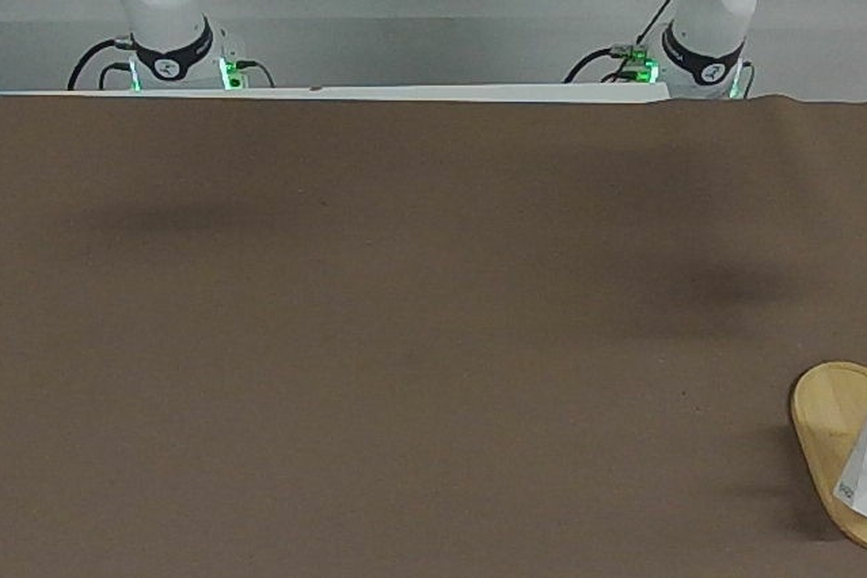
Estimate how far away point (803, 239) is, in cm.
110.2
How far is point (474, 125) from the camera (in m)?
1.221
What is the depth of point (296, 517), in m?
0.879
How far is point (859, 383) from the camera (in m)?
0.968
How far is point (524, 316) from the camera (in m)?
1.030
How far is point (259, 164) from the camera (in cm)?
117.0
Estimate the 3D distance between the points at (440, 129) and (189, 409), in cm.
53.1
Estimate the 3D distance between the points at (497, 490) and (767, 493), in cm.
29.2
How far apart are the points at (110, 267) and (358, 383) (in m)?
0.360
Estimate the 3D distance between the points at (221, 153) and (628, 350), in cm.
61.7
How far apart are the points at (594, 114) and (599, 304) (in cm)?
33.8
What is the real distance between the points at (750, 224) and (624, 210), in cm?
16.6
